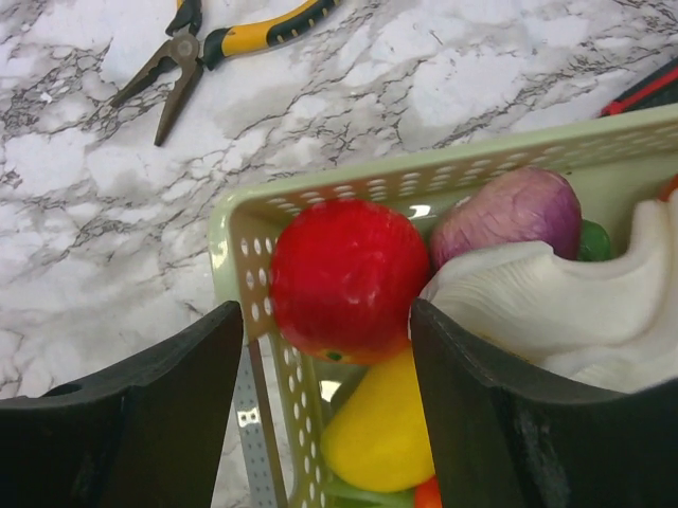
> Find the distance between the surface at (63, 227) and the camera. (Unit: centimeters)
about 27.0cm
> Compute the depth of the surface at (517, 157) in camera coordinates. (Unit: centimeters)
about 17.4cm
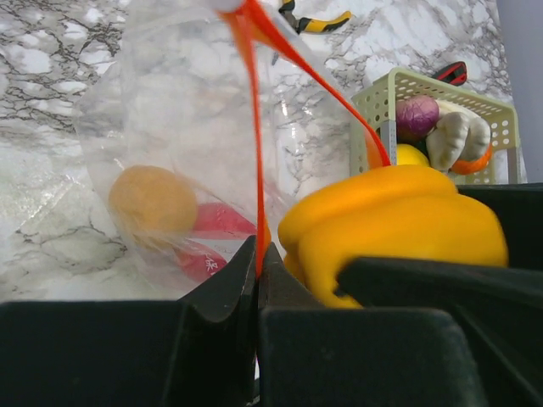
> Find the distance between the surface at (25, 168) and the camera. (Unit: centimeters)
about 27.5cm
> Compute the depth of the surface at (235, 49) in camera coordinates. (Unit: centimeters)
about 37.5cm
